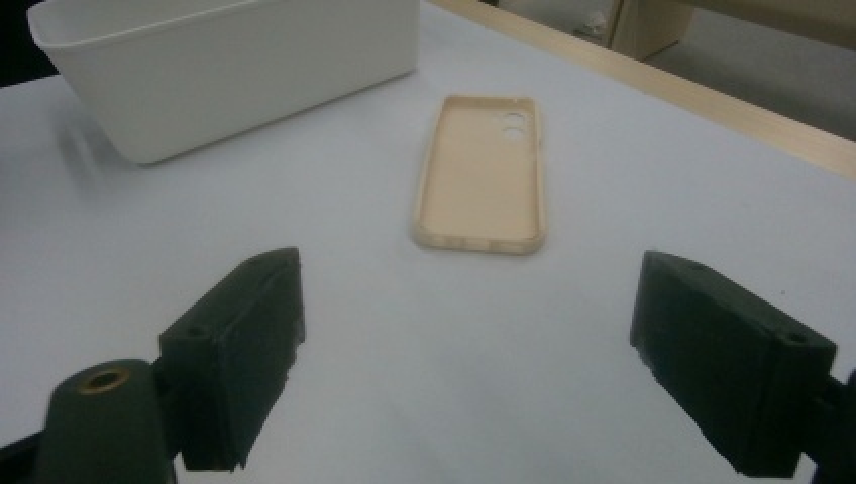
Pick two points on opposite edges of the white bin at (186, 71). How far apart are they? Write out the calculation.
Physical size: about 22.3 cm
Edge pixels: (67, 81), (378, 81)
Size in the image = 378 - 67 = 311 px
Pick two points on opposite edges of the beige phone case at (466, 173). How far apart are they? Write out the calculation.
Physical size: about 8.5 cm
Edge pixels: (422, 172), (541, 176)
Size in the image = sqrt((541 - 422)^2 + (176 - 172)^2) = 119 px
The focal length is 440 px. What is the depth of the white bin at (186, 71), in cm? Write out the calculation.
Depth = focal length * physical size / size in the image = 440 * 22.3 / 311 = 31.5 cm
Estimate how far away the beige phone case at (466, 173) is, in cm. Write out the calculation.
Depth = focal length * physical size / size in the image = 440 * 8.5 / 119 = 31.4 cm
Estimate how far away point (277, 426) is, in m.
0.198
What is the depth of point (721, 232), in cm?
27.2
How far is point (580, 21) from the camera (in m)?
2.166
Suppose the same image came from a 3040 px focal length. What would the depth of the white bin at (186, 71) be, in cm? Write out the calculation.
Depth = focal length * physical size / size in the image = 3040 * 22.3 / 311 = 218.0 cm
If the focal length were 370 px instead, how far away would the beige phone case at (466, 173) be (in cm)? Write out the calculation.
Depth = focal length * physical size / size in the image = 370 * 8.5 / 119 = 26.4 cm
